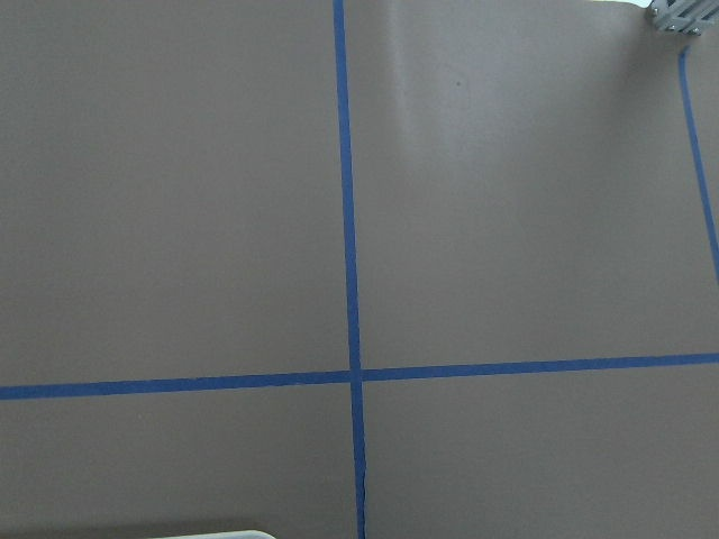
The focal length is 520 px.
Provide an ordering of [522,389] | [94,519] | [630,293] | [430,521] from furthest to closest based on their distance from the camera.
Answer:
[630,293]
[522,389]
[430,521]
[94,519]

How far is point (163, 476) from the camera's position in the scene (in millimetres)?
403

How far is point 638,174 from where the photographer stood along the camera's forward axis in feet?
1.818

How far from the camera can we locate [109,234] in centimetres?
43.0

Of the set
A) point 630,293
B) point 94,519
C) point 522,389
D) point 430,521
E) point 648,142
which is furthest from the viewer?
point 648,142

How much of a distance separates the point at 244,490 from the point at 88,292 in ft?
0.659

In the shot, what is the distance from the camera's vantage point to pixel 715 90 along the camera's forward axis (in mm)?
601

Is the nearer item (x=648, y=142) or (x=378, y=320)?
(x=378, y=320)

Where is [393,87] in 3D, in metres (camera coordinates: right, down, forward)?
(0.033, -0.182, 0.513)

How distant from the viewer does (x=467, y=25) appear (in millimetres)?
546

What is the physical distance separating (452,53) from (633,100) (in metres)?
0.212

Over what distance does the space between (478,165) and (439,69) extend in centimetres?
10.7

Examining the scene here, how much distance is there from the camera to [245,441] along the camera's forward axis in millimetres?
421

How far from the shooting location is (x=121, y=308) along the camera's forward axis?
0.421m

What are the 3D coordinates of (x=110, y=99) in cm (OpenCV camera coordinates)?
(-21.6, -15.0, 45.2)

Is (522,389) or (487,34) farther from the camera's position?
(487,34)

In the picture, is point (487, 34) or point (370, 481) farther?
point (487, 34)

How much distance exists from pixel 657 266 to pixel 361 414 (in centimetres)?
34.3

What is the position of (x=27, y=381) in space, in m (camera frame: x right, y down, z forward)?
(-0.253, 0.083, 0.396)

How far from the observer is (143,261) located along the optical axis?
0.431 meters

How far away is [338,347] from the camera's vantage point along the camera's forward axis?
451mm

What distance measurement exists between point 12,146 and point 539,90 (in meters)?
0.497

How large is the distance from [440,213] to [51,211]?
336 millimetres
